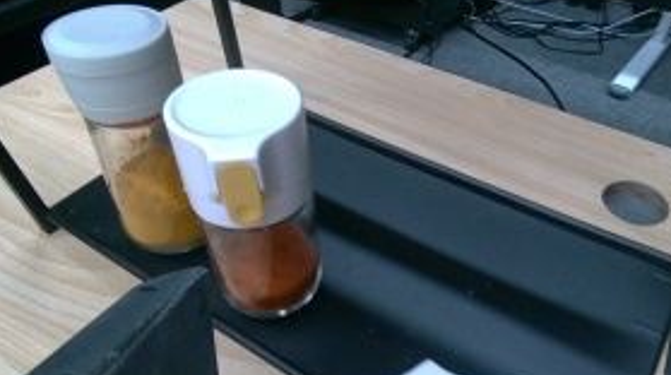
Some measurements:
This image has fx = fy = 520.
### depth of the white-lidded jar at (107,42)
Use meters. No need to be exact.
Roughly 0.24m.

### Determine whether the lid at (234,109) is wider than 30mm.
Yes

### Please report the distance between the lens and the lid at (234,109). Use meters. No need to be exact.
The lid at (234,109) sits about 0.22m away.

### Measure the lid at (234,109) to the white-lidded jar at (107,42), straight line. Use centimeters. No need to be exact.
Close to 7cm.

